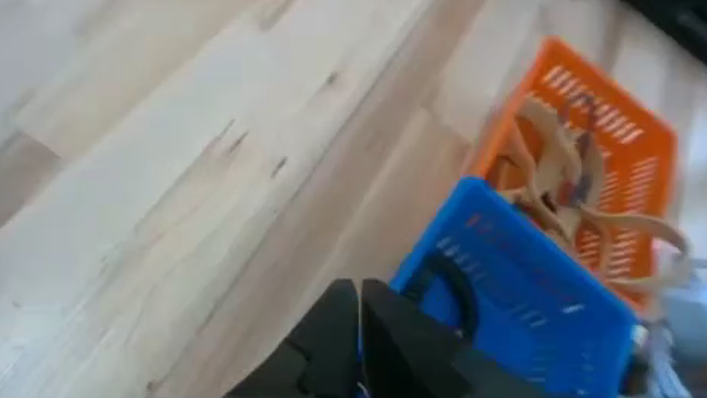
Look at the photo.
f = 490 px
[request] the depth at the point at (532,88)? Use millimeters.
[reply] 359 millimeters
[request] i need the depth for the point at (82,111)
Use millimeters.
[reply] 246 millimeters
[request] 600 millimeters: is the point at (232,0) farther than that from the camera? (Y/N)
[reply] N
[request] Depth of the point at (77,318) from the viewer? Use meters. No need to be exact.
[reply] 0.20 meters
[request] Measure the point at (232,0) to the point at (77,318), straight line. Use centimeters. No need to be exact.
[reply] 22 centimeters
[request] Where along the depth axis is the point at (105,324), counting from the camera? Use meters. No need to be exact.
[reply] 0.21 meters
